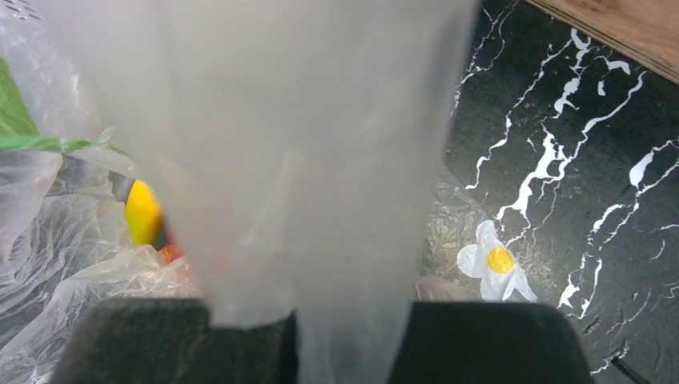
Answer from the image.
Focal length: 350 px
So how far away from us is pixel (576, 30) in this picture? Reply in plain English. The camera sees pixel (576, 30) at a depth of 260mm.
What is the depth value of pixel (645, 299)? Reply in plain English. Pixel (645, 299) is at a depth of 231mm.
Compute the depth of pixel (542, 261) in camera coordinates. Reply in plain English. From the viewpoint of this photo, pixel (542, 261) is 247mm away.
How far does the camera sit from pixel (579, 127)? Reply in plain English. The distance from the camera to pixel (579, 127) is 252mm.
